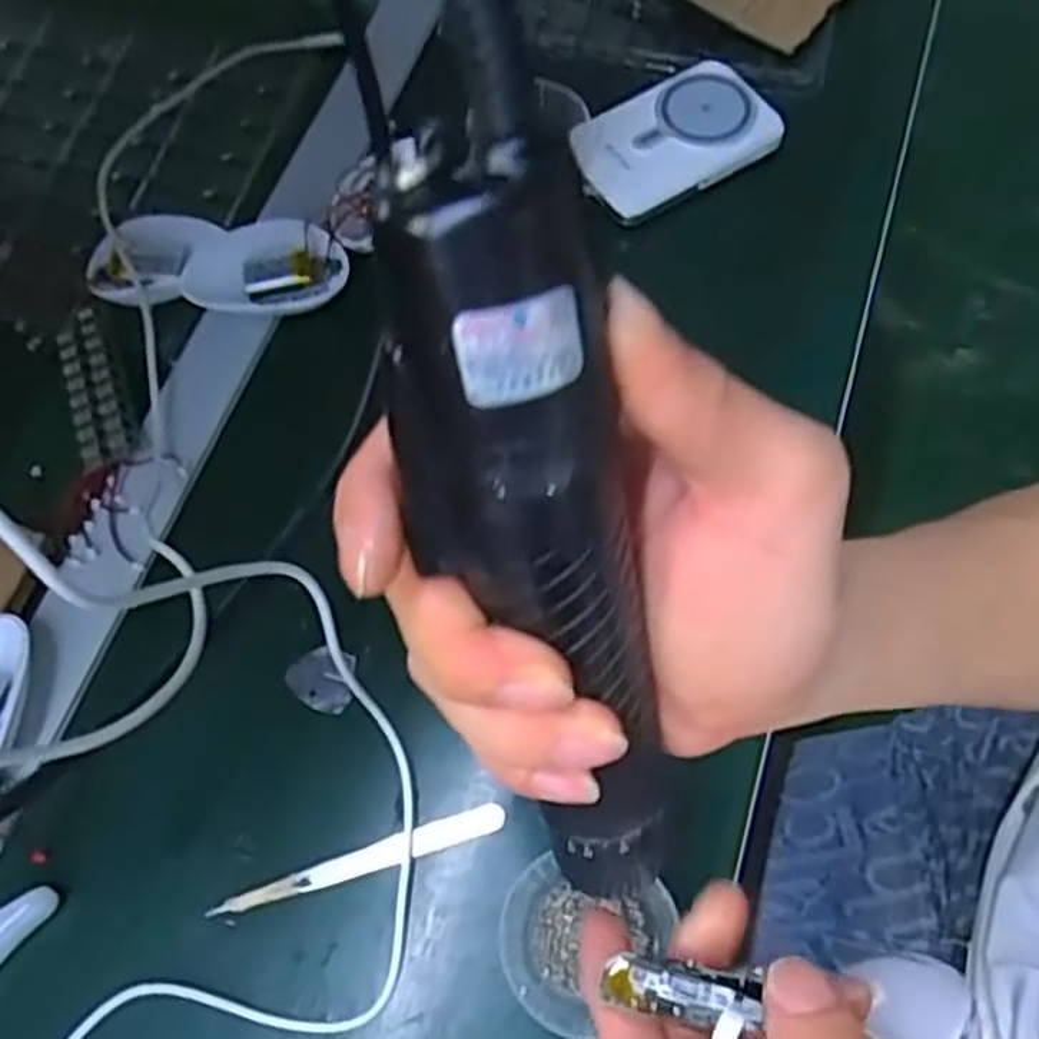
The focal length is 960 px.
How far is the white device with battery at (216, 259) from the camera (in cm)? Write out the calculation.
Edges: (88, 262), (349, 268)
Real size parallel to the image plane ≈ 13.9 cm
Apparent size = √((349 − 88)² + (268 − 262)²) = 261 px
Distance from the camera = focal length × real size / apparent size = 960 × 13.9 / 261 = 51.1 cm
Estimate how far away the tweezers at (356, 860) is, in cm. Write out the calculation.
Edges: (204, 914), (505, 812)
Real size parallel to the image plane ≈ 13.3 cm
Apparent size = √((505 − 204)² + (914 − 812)²) = 318 px
Distance from the camera = focal length × real size / apparent size = 960 × 13.3 / 318 = 40.2 cm
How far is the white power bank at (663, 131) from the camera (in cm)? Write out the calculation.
Edges: (587, 188), (763, 98)
Real size parallel to the image plane ≈ 11.1 cm
Apparent size = √((763 − 587)² + (188 − 98)²) = 198 px
Distance from the camera = focal length × real size / apparent size = 960 × 11.1 / 198 = 53.8 cm
